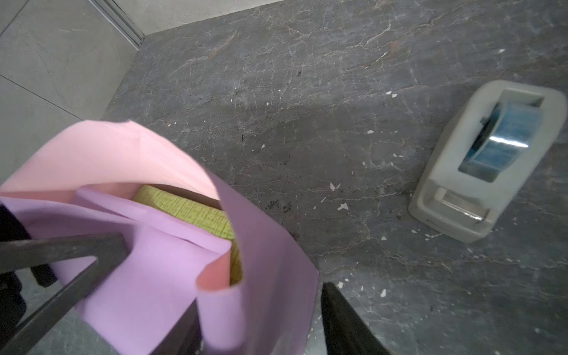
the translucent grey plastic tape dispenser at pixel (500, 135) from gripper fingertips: 18 cm
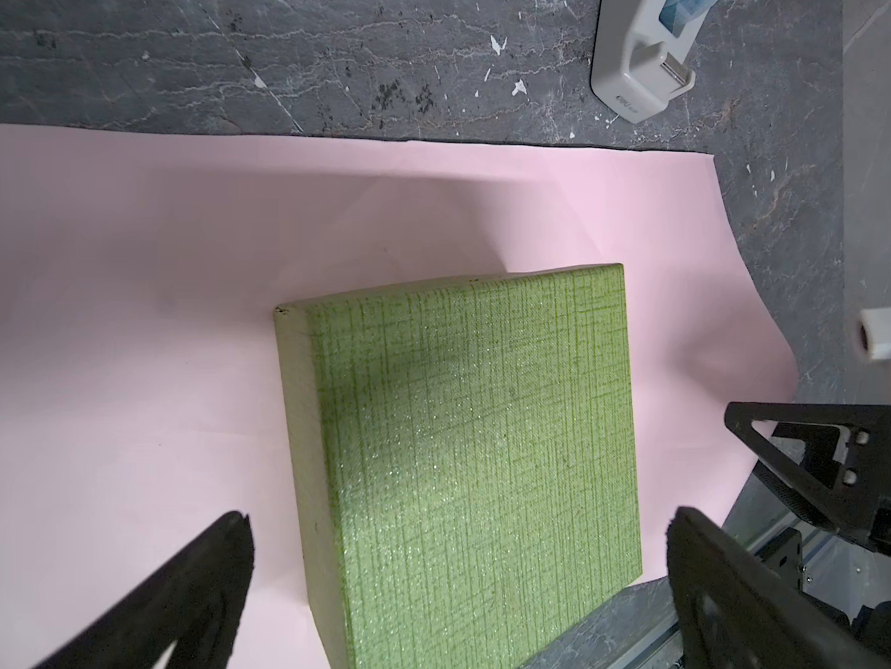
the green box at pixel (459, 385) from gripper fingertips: 5 cm
